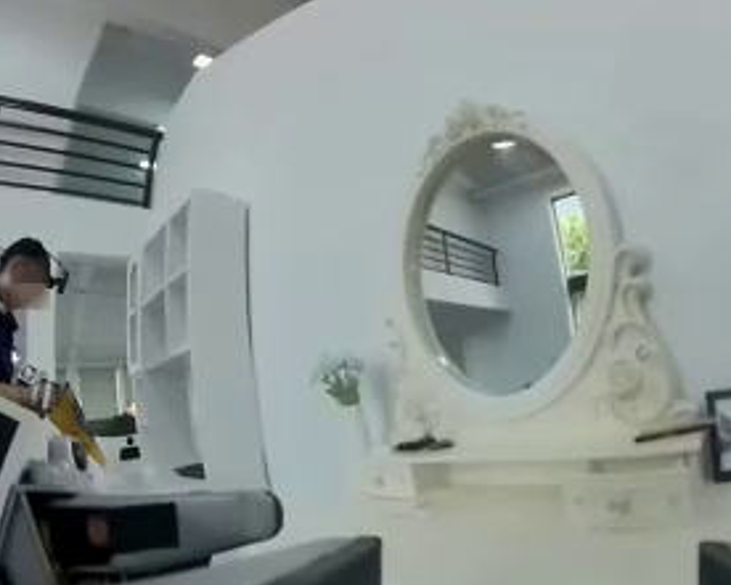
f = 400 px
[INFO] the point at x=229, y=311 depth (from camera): 1.72 m
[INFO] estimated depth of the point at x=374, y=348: 1.09 m
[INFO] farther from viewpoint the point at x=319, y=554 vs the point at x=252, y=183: the point at x=252, y=183
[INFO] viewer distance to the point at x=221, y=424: 1.55 m
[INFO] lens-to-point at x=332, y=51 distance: 1.55 m
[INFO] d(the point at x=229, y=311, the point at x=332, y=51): 1.08 m
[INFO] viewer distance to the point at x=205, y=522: 0.17 m
